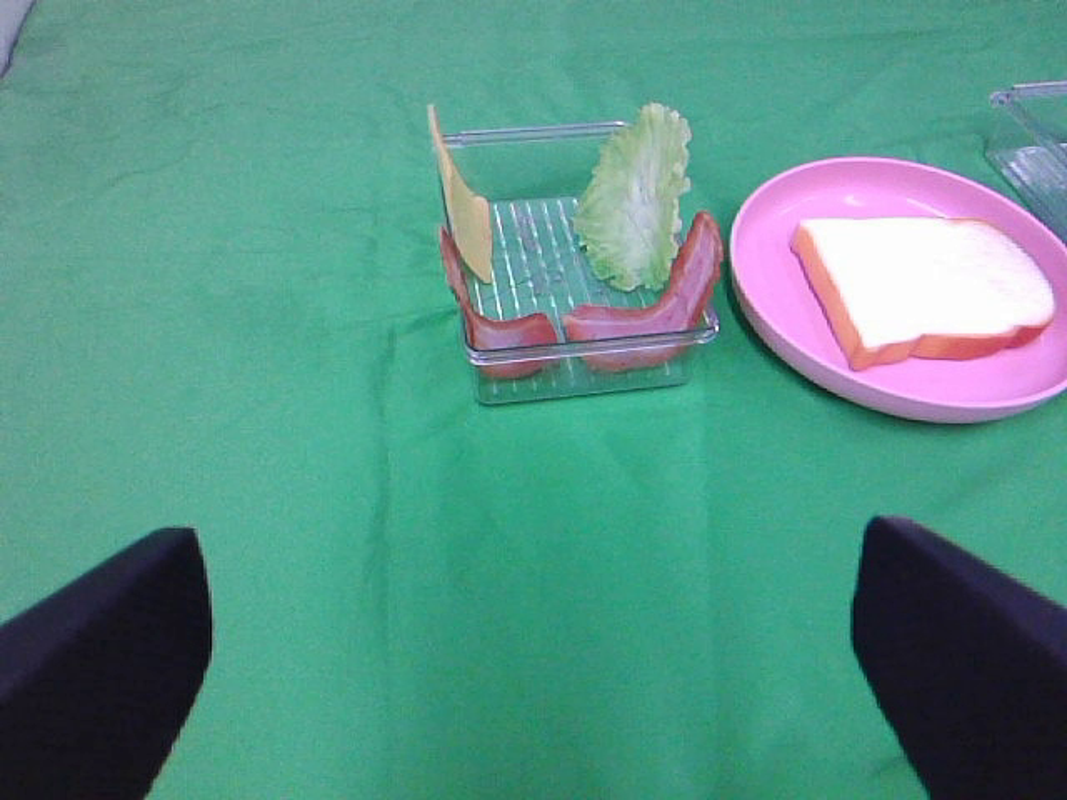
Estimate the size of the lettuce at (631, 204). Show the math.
Physical span ≈ 11.0 cm
Opposite edges: (616, 286), (650, 103)
Span in pixels = √((650 - 616)² + (286 - 103)²) = 186 px
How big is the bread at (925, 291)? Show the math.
Physical span ≈ 13.4 cm
Opposite edges: (815, 294), (1050, 289)
Span in pixels = √((1050 - 815)² + (294 - 289)²) = 235 px
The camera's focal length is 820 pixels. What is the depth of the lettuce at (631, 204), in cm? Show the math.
Distance from the camera = focal length · physical span / span in pixels = 820 · 11.0 / 186 = 48.5 cm
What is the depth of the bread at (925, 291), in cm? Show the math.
Distance from the camera = focal length · physical span / span in pixels = 820 · 13.4 / 235 = 46.8 cm
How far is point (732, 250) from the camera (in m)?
0.49
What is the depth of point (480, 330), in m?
0.42
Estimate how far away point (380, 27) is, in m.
0.70
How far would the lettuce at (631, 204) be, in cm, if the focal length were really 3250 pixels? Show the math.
Distance from the camera = focal length · physical span / span in pixels = 3250 · 11.0 / 186 = 192.2 cm
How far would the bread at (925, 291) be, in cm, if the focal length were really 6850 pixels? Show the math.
Distance from the camera = focal length · physical span / span in pixels = 6850 · 13.4 / 235 = 390.6 cm
